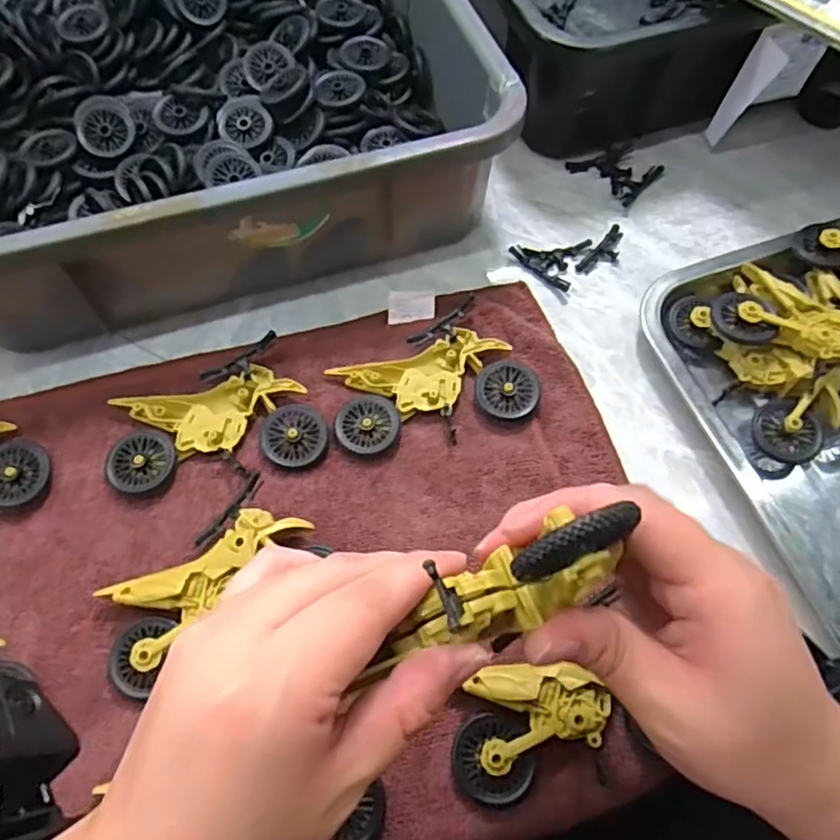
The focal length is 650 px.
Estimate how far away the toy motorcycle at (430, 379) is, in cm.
38.2
